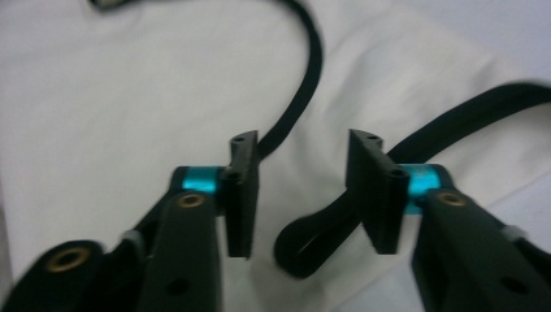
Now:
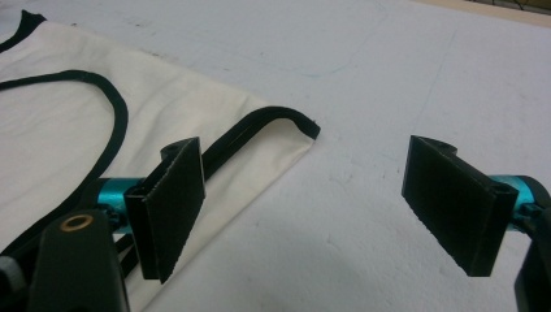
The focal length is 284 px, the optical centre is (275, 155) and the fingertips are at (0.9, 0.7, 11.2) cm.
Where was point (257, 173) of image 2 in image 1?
[498, 172]
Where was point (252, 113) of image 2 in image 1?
[506, 87]
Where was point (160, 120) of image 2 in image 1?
[365, 64]
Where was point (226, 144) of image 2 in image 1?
[463, 120]
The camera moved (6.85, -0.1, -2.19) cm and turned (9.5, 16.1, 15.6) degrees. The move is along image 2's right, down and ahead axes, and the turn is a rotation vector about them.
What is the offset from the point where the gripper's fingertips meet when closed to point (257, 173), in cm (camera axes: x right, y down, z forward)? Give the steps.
In image 1: (498, 172)
Lens distortion: small
Without the rotation = (498, 172) rotated by (-9.5, -16.1, -15.6) degrees = (394, 171)
Disparity in x = 394 - 257 = 137 px
Pixels from centre = 394 - 275 = 119 px
Depth = (focal length × move right - pixels from centre × move ahead) / disparity = (284 × 6.85 - 119 × (-2.19)) / 137 = (1945.4 - (-260.61)) / 137 = 2206.01 / 137 = 16.1 cm
Right of the camera = (x - centre x) × depth / focal length = (257 - 275) × 16.1 / 284 = -1.0 cm
Down from the camera = (y - centre y) × depth / focal length = (173 - 155) × 16.1 / 284 = 1.0 cm
Offset = (right, down, depth) - fingertips = (-1.0, 1.0, 16.1) - (0.9, 0.7, 11.2) = (-1.9, 0.3, 4.9) cm
Between the fingers? no
